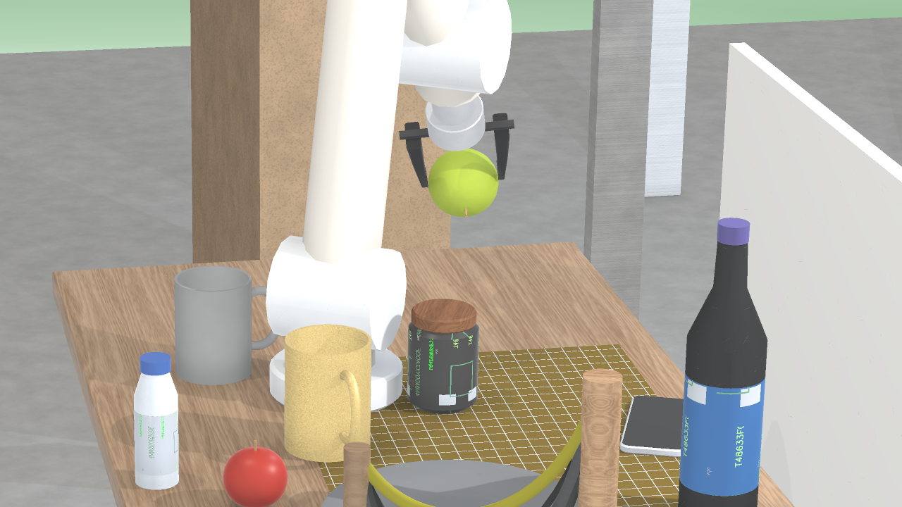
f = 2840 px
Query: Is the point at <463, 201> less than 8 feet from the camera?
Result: no
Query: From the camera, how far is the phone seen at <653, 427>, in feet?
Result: 9.6 feet
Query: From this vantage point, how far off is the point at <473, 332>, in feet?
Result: 9.7 feet
